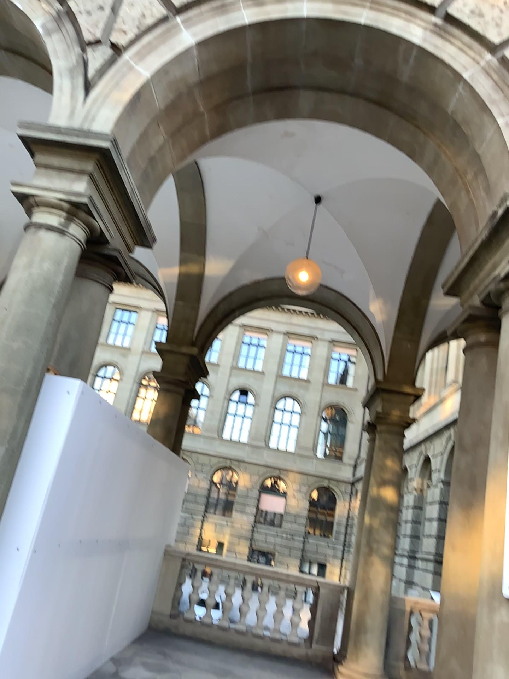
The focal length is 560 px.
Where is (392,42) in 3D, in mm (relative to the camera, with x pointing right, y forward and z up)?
(938, 3809, 1958)

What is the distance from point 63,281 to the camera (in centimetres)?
351

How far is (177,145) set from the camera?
15.0 ft

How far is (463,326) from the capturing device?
158 inches

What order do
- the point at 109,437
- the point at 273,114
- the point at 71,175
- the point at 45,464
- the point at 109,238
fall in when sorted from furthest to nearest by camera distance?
the point at 273,114 → the point at 109,437 → the point at 109,238 → the point at 71,175 → the point at 45,464

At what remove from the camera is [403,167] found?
4750 mm

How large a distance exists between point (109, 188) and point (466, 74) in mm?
2439

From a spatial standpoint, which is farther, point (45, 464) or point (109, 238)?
point (109, 238)

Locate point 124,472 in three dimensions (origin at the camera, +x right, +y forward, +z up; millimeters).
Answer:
(-1099, 4801, -1190)

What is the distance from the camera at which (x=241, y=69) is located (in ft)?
13.8

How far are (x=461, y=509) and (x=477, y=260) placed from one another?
1677 mm

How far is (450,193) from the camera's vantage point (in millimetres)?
4355

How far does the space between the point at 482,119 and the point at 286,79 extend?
5.08 ft

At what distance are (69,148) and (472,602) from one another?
358 cm

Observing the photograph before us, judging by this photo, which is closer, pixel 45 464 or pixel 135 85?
pixel 45 464

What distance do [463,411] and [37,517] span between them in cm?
282

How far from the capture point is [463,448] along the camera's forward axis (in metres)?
3.78

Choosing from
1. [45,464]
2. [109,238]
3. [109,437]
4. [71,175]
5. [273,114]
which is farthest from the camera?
[273,114]

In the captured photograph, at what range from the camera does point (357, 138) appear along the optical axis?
4.77 m

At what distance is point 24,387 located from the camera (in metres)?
3.26

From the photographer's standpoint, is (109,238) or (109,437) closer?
(109,238)

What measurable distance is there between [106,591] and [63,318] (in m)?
2.58

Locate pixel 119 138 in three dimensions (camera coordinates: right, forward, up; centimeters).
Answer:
(-93, 392, 135)
